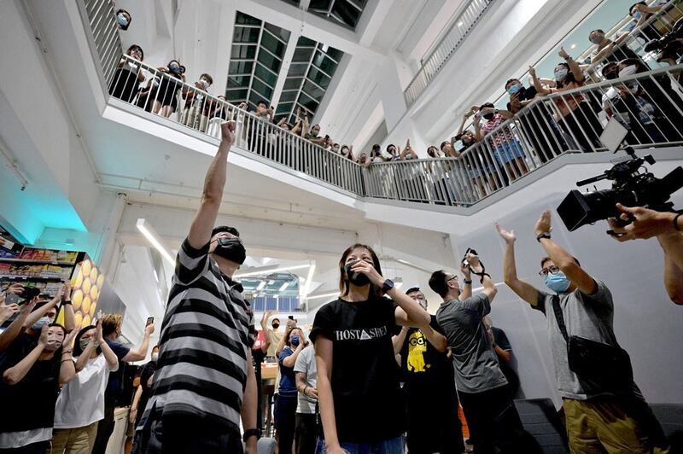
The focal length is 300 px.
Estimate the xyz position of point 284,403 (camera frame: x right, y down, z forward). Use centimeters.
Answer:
(-73, 225, 388)

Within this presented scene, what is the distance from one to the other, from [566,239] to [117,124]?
651 centimetres

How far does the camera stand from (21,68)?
10.3ft

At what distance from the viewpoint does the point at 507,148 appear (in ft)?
16.5

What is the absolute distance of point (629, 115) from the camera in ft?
12.3

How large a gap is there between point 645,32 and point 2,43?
7677 mm

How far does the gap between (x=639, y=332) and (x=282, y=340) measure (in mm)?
4114

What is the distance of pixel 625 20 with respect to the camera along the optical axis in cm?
675

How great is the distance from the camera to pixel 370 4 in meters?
11.2

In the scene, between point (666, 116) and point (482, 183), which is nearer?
point (666, 116)

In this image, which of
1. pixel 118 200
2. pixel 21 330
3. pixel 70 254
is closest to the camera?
pixel 21 330

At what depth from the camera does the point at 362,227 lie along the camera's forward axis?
333 inches

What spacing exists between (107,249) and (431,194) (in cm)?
651

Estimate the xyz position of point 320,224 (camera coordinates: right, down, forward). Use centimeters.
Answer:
(-57, -8, 821)

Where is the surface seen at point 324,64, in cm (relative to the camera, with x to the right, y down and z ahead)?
(-77, -748, 1397)

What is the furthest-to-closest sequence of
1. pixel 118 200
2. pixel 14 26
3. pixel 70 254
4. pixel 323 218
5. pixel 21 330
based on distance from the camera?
pixel 323 218, pixel 118 200, pixel 70 254, pixel 14 26, pixel 21 330

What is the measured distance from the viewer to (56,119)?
4.07 m

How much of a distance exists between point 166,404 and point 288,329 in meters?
3.56

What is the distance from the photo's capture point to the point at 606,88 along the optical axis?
13.3 ft

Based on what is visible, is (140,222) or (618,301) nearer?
(618,301)

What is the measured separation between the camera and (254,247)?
23.9ft

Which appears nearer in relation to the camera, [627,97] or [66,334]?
[66,334]

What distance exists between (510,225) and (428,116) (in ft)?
21.3
